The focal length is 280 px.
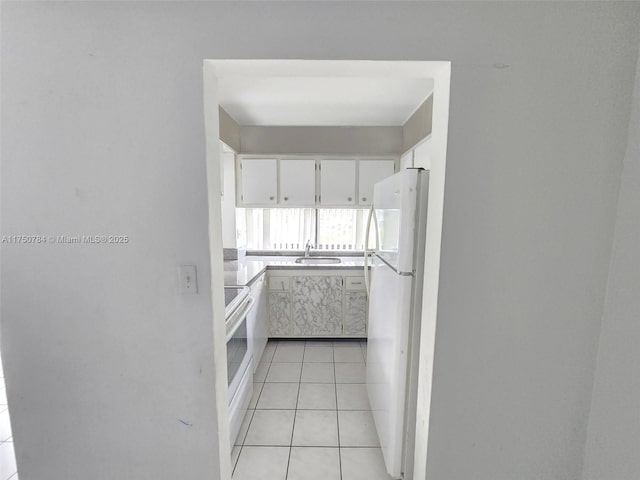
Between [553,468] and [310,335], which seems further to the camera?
[310,335]

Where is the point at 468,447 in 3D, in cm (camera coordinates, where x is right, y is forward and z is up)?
(62, 116, -87)

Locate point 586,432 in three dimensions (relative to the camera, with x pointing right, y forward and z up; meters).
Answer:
(1.08, 1.12, -0.78)

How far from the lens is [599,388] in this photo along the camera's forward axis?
108 centimetres

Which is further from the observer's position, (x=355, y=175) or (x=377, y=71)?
(x=355, y=175)

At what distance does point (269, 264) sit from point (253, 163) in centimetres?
119

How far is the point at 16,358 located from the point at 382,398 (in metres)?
1.72

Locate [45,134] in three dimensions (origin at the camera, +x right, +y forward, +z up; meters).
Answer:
(-1.03, 1.04, 0.39)

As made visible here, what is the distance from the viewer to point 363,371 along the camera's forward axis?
253 centimetres

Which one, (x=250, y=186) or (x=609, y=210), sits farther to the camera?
(x=250, y=186)

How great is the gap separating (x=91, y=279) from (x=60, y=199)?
0.33 m

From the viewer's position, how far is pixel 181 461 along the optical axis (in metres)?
1.19

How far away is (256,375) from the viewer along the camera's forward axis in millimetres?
2457

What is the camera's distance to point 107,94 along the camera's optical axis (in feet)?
3.34

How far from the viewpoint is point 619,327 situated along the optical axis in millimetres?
1017

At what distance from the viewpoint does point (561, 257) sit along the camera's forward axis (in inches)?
41.9

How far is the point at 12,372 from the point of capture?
45.2 inches

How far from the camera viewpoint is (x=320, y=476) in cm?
153

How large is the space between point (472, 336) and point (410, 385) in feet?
1.42

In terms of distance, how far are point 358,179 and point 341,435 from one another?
2431mm

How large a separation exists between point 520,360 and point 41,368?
1964 millimetres
